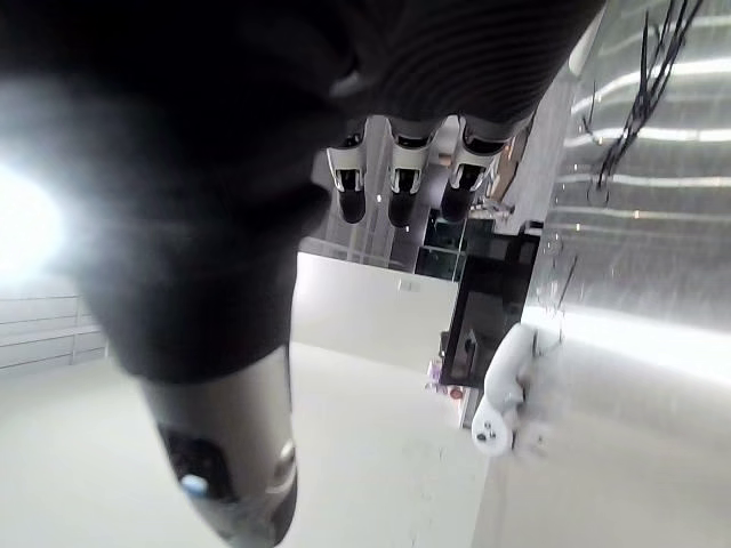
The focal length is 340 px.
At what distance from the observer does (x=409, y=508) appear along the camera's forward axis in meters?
0.996

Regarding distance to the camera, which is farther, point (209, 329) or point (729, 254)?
point (729, 254)

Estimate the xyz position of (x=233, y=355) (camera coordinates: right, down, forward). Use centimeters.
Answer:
(-2.1, 1.2, 6.1)

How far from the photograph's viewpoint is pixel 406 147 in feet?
0.516

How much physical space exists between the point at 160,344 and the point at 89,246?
0.022m

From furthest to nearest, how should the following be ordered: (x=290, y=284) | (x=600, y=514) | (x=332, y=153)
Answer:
(x=600, y=514) > (x=332, y=153) > (x=290, y=284)

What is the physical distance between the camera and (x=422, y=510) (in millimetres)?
999

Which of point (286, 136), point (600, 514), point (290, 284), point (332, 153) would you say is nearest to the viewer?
point (286, 136)

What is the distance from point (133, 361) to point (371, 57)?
0.243 ft

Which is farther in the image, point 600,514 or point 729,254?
point 600,514

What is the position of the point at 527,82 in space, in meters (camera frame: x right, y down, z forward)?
(0.039, -0.046, 0.078)

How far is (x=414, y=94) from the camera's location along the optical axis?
3.04 inches

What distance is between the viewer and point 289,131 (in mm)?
47

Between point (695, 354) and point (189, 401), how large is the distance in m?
0.300

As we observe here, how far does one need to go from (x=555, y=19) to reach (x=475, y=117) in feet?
0.090

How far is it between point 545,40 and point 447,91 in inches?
0.80

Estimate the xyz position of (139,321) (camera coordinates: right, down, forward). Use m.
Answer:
(-0.039, 0.006, 0.063)

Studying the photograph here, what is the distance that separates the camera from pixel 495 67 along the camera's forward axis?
72 mm

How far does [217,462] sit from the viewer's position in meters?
0.073

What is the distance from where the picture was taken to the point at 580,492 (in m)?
0.313

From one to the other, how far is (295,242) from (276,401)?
38 millimetres

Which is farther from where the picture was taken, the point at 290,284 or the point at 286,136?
the point at 290,284

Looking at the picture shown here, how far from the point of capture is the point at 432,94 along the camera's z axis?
0.078 meters
